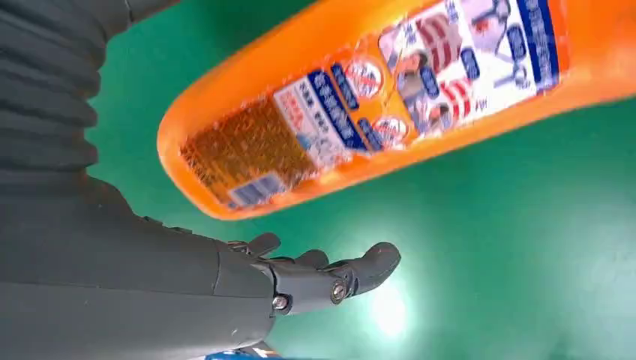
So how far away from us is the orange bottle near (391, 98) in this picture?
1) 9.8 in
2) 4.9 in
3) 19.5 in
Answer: 2
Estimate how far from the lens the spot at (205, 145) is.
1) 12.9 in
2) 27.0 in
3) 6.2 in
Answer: 3
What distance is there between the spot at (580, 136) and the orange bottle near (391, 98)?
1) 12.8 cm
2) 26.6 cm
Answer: 1
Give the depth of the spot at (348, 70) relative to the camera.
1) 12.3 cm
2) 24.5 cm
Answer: 1
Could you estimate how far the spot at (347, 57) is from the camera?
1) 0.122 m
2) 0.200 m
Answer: 1
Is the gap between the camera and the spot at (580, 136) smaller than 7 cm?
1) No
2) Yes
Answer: 1
